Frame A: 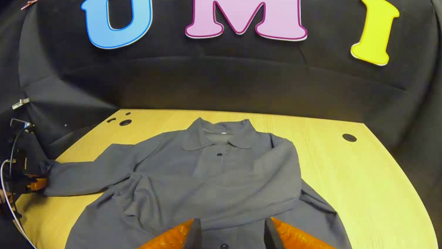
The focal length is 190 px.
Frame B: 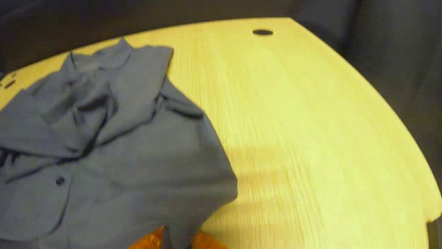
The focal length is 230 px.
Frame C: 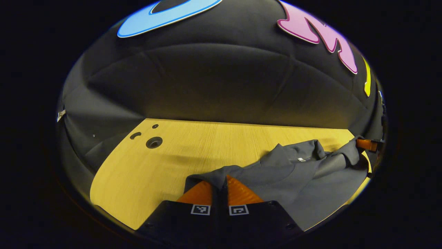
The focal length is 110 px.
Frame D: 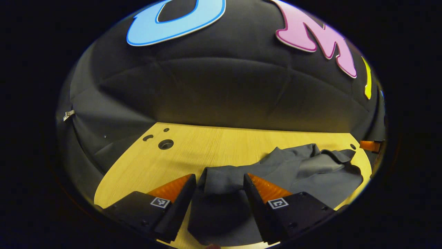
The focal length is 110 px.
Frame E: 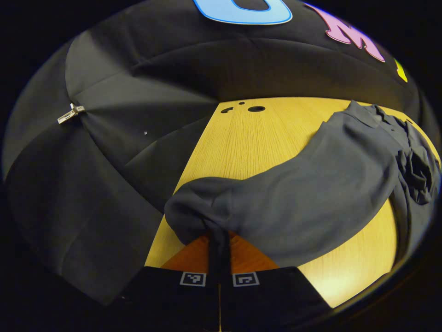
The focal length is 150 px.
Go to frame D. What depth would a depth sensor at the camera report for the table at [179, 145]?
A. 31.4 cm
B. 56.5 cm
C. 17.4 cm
A. 31.4 cm
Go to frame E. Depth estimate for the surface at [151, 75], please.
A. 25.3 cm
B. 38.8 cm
B. 38.8 cm
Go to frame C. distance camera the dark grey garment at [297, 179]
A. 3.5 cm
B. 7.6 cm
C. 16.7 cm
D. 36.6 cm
C. 16.7 cm
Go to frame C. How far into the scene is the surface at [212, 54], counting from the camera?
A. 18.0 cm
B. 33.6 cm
A. 18.0 cm
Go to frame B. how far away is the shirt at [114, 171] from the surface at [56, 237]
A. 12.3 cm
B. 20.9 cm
A. 12.3 cm
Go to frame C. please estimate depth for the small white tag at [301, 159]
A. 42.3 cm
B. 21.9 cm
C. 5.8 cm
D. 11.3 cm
B. 21.9 cm
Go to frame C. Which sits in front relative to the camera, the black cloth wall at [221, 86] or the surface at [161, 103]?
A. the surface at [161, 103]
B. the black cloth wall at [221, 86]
B. the black cloth wall at [221, 86]
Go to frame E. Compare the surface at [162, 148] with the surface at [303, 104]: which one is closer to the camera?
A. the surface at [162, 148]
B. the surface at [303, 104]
B. the surface at [303, 104]
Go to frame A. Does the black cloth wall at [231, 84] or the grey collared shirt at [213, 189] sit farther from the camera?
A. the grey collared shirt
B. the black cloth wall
B. the black cloth wall
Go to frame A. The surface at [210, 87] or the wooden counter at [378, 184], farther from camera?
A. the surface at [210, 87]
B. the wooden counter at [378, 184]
A. the surface at [210, 87]
